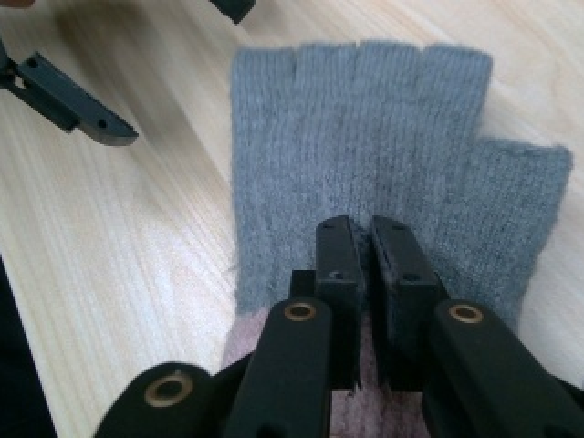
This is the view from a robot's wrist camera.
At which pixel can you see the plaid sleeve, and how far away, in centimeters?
Not in the image.
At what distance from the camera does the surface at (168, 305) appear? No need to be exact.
16 centimetres.
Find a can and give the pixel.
No can in this image.
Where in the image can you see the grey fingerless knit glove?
(364, 128)
